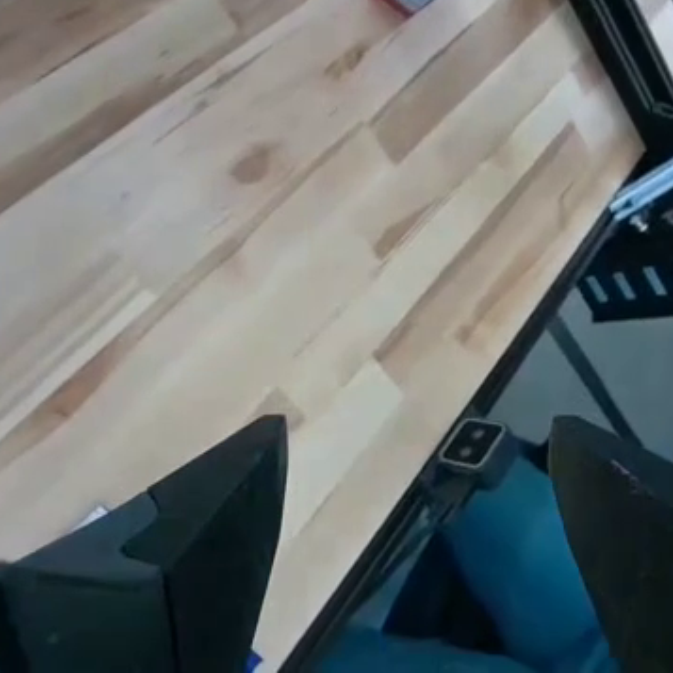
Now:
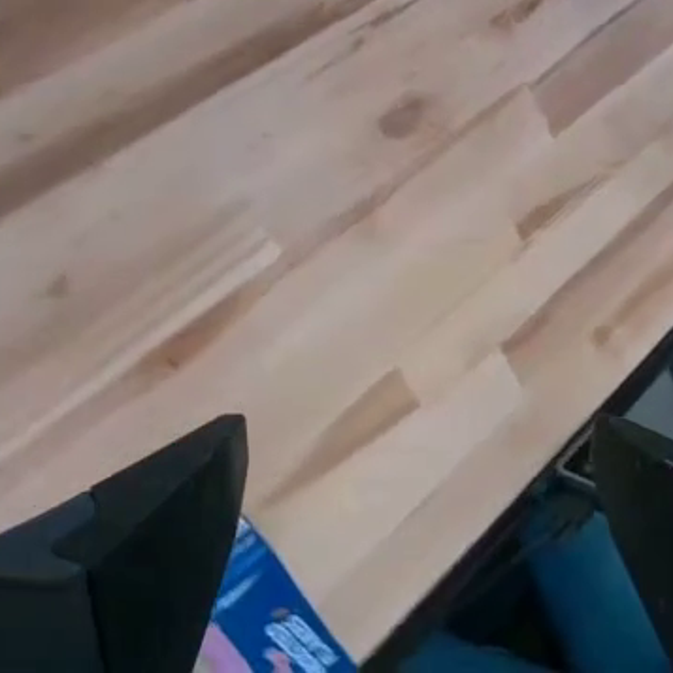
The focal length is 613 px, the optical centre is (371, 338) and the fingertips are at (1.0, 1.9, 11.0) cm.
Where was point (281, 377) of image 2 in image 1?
[169, 411]
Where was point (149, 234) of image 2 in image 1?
[25, 297]
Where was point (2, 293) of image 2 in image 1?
out of view
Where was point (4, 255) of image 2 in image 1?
out of view
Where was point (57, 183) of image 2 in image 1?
out of view
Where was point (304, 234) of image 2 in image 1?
[175, 278]
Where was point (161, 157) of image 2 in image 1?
[27, 225]
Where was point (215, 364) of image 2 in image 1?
[104, 408]
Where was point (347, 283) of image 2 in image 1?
[221, 317]
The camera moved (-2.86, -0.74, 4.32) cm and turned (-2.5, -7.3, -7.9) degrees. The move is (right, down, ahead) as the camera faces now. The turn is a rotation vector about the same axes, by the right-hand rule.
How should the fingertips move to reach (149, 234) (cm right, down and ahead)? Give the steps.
Same point in image 1: (25, 297)
Lens distortion: small, but the parallax is too slight for a reliable depth
Depth ≈ 30.8 cm
Right of the camera = (x − centre x) × depth ÷ focal length = (149 − 371) × 30.8 ÷ 613 = -11.2 cm
Down from the camera = (y − centre y) × depth ÷ focal length = (234 − 338) × 30.8 ÷ 613 = -5.2 cm
Offset = (right, down, depth) − fingertips = (-11.2, -5.2, 30.8) − (1.0, 1.9, 11.0) = (-12.2, -7.1, 19.8) cm
Is that point where the fingertips would close? no
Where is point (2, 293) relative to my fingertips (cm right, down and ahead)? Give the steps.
Same point in image 1: out of view, so can't triangulate
Depth ≈ 28.1 cm
Right of the camera ≈ -17.1 cm
Down from the camera ≈ -2.1 cm
Offset = (right, down, depth) − fingertips = (-17.1, -2.1, 28.1) − (1.0, 1.9, 11.0) = (-18.1, -4.0, 17.1) cm
Is that point where the fingertips would close? no
